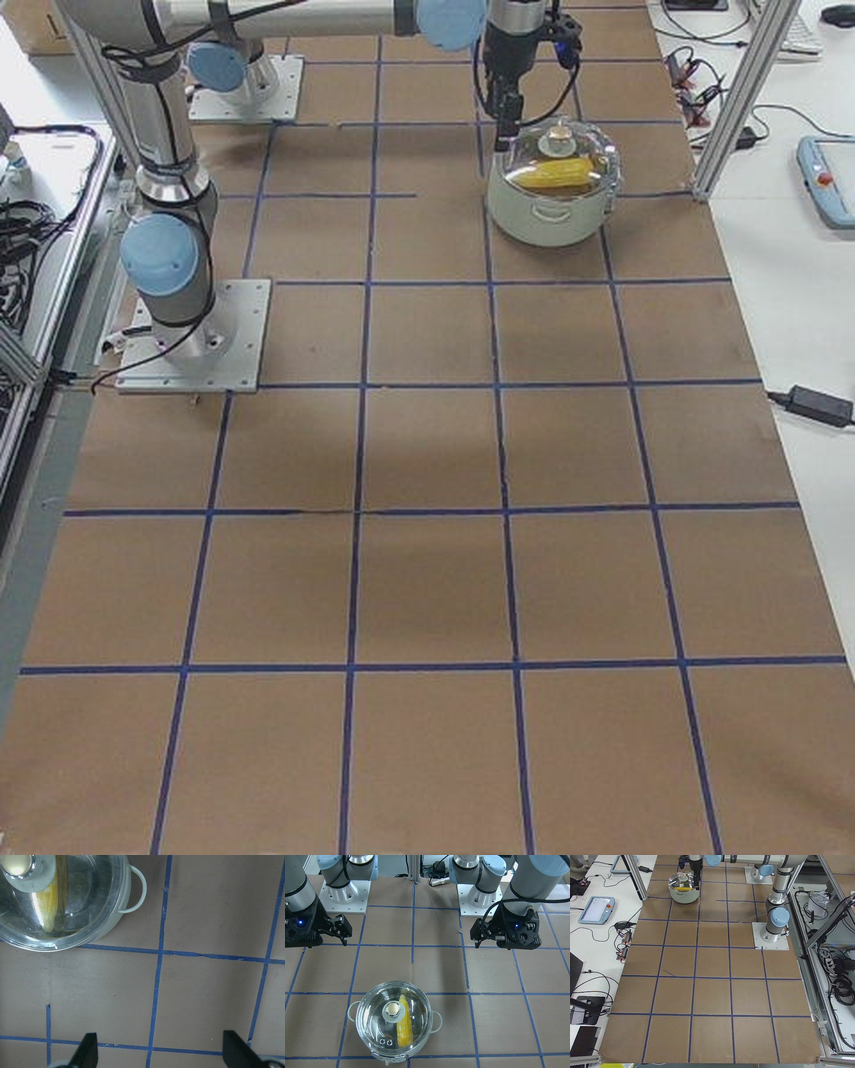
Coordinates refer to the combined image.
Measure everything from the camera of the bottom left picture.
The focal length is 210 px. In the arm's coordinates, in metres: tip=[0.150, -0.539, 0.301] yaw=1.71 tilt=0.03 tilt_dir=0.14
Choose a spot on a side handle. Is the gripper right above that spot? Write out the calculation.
Side handle: at (136, 890)
Going straight down, the gripper lands at: (149, 968)
Gap right in the image ≈ -0.023 m
Gap up in the image ≈ 0.167 m
Image right, in the arm's axes = (cos(yaw), sin(yaw)) = (cos(1.71), sin(1.71)) = (-0.139, 0.990)
Image up, in the arm's axes = (-sin(yaw), cos(yaw)) = (-0.990, -0.139)
Move = gap right × image right + gap up × image up = -0.023 × (-0.139, 0.990) + 0.167 × (-0.990, -0.139) = (-0.162, -0.046) m
Target = tip + move = (0.150, -0.539) + (-0.162, -0.046) = (-0.012, -0.585) m
Length of the move = √((-0.162)² + (-0.046)²) = 0.168 m
Lined up (within 0.02 m)? 0.168 ≥ 0.02, so no
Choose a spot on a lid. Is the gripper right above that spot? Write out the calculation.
Lid: at (84, 903)
Going straight down, the gripper lands at: (149, 968)
Gap right in the image ≈ -0.118 m
Gap up in the image ≈ 0.135 m
Image right, in the arm's axes = (cos(yaw), sin(yaw)) = (cos(1.71), sin(1.71)) = (-0.139, 0.990)
Image up, in the arm's axes = (-sin(yaw), cos(yaw)) = (-0.990, -0.139)
Move = gap right × image right + gap up × image up = -0.118 × (-0.139, 0.990) + 0.135 × (-0.990, -0.139) = (-0.117, -0.136) m
Target = tip + move = (0.150, -0.539) + (-0.117, -0.136) = (0.033, -0.675) m
Length of the move = √((-0.117)² + (-0.136)²) = 0.179 m
Lined up (within 0.02 m)? 0.179 ≥ 0.02, so no
